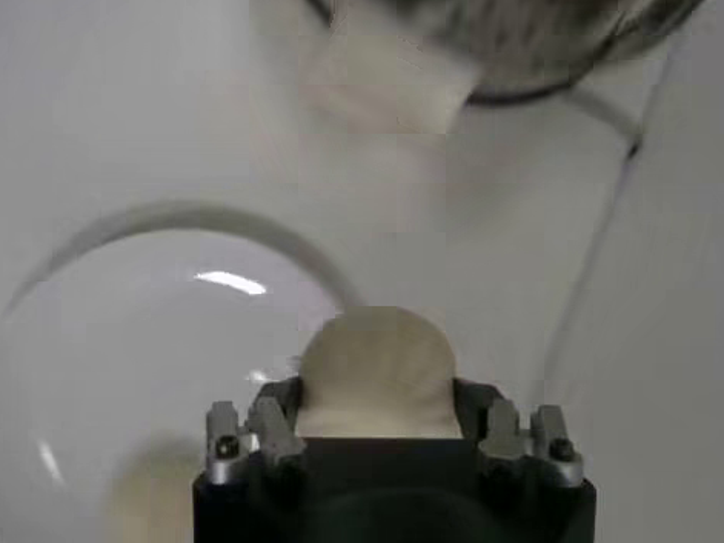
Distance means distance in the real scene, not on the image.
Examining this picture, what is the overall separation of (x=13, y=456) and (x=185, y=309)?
7.50 inches

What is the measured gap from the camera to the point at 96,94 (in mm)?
431

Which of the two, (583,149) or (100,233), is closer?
(100,233)

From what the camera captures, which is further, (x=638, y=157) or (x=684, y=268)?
(x=638, y=157)

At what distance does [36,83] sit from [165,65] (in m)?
0.106

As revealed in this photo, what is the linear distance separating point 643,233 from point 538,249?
0.103 meters

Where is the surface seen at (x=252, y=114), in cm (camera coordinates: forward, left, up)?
(47.1, 10.3, 14.7)

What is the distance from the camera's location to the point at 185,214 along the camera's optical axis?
1.518ft

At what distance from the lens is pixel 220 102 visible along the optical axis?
46.3 centimetres

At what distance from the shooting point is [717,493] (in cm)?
35.9

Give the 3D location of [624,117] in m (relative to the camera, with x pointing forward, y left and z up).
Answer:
(0.568, -0.295, 0.173)

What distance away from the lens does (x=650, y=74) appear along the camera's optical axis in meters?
0.576

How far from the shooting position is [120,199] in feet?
1.457

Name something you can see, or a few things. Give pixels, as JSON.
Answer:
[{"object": "bun", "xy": [378, 371]}]

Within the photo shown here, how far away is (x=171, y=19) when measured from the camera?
44.5cm

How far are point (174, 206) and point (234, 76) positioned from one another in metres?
0.133

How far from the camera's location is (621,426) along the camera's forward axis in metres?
0.420
